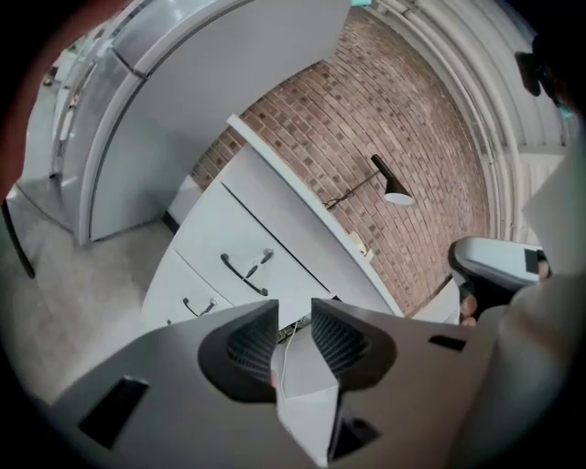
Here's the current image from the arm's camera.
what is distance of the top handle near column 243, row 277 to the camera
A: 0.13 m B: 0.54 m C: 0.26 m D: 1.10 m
C
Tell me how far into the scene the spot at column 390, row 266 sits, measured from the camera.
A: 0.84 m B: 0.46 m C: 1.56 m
A
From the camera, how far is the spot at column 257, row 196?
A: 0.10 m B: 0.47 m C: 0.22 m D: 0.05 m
C
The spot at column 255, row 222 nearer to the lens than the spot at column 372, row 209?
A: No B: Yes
B
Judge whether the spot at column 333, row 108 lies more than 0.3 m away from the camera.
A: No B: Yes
B
